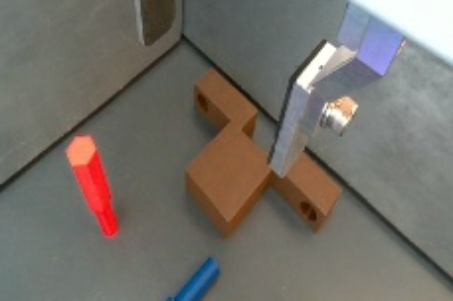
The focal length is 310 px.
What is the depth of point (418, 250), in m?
0.304
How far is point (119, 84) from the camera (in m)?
0.392
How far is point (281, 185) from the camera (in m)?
0.320
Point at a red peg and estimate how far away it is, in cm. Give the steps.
Location: (82, 153)
Endpoints: (81, 191), (107, 182)
Size in pixels = sqrt((107 - 81)^2 + (191 - 182)^2) = 28 px
Real size ≈ 2.1 cm
Depth = focal length * real size / size in pixels = 310 * 2.1 / 28 = 23.2 cm
